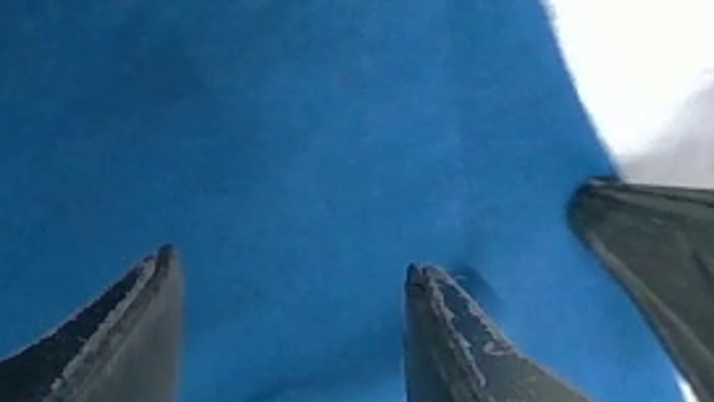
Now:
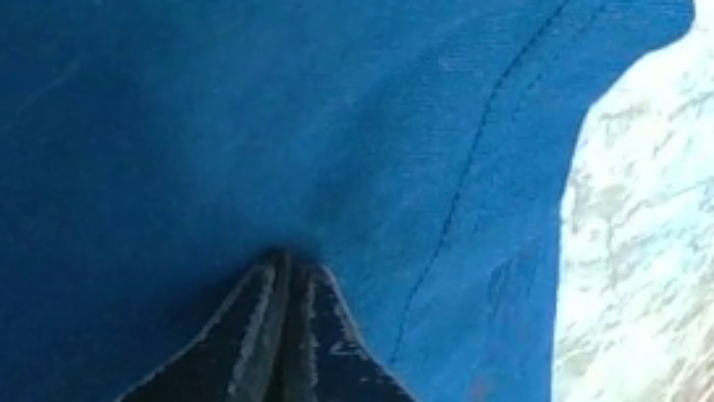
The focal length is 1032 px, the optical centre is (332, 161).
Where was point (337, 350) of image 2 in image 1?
on the gripper
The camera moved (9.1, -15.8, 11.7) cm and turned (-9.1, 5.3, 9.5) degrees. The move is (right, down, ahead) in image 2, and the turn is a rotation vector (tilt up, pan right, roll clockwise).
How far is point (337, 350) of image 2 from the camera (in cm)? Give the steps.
Match in image 1: it moves with the camera, so can't triangulate
Depth by eye ≈ 10.6 cm
